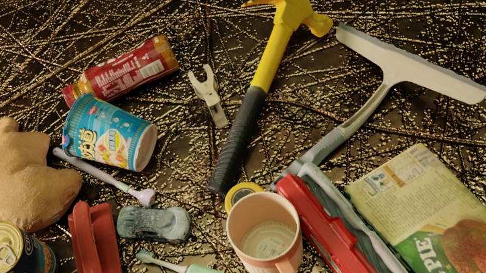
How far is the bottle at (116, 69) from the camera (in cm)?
92.0
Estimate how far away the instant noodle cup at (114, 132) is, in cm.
87.0
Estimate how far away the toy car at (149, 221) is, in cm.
83.4
